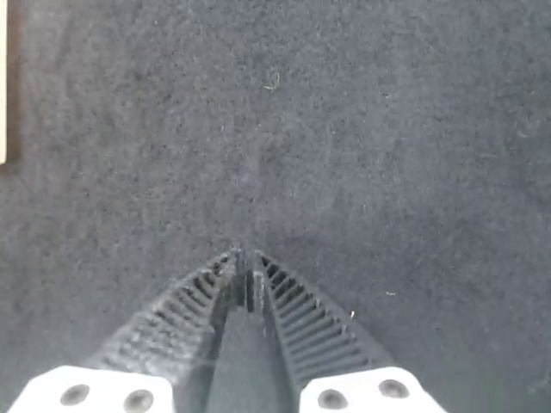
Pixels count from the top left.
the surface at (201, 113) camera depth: 136mm
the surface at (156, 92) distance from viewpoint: 138mm
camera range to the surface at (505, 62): 132mm
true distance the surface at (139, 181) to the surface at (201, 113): 32mm
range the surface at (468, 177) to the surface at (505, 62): 41mm
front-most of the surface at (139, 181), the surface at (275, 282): the surface at (275, 282)
